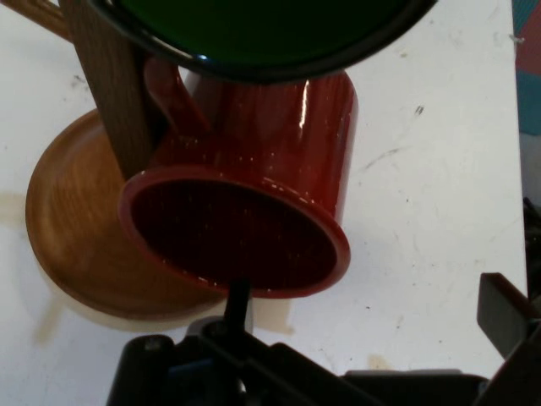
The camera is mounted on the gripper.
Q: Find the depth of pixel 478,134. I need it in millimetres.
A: ~352 millimetres.
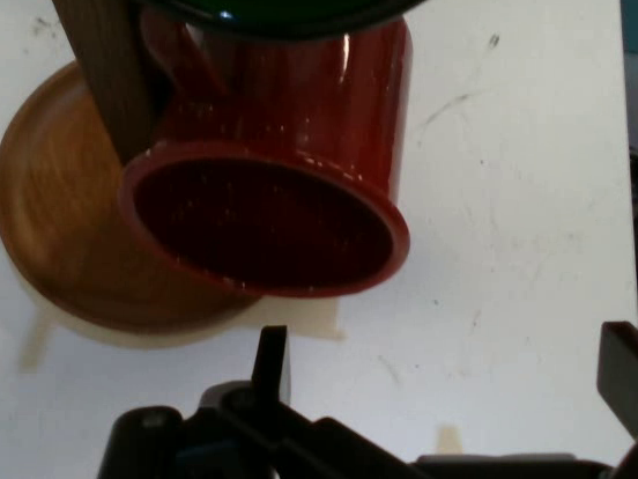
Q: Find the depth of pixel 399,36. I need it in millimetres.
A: ~254 millimetres.
